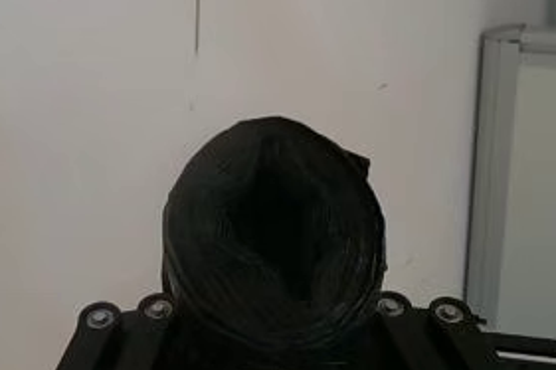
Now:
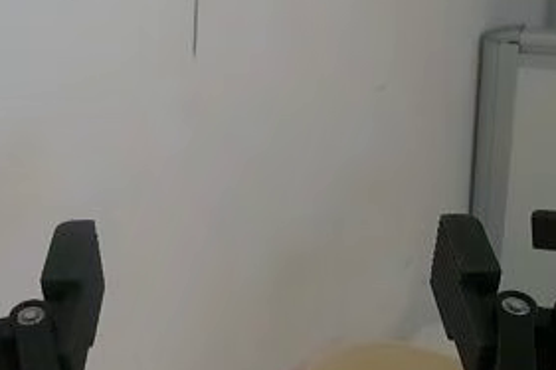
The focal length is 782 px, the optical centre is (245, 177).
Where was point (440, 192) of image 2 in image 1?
[440, 191]
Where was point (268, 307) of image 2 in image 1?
hidden
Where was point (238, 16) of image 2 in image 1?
[239, 14]
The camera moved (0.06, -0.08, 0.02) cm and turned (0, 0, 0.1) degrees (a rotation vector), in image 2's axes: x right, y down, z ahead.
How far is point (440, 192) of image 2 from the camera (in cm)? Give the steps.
In image 1: (440, 191)
Lens distortion: small
Corrected for the turn = (440, 191) rotated by (0, 0, -0.1) degrees = (440, 191)
Shift in y = 191 - 192 = -1 px, too small to triangulate
Depth by eye ≈ 72.0 cm
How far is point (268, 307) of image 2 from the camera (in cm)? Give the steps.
In image 1: hidden, so can't triangulate
Depth by eye ≈ 46.1 cm
